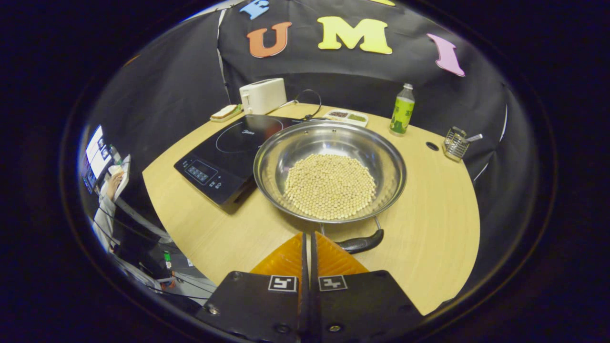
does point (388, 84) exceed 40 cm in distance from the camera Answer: Yes.
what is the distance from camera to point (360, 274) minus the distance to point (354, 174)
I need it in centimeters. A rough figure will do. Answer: -25 cm.
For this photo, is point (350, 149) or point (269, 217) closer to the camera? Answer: Point (269, 217).
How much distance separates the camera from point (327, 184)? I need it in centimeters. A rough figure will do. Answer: 30 cm.
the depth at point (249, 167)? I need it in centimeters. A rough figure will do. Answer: 29 cm.
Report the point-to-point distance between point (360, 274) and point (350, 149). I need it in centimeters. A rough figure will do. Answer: 32 cm.
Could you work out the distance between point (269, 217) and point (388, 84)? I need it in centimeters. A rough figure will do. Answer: 76 cm.
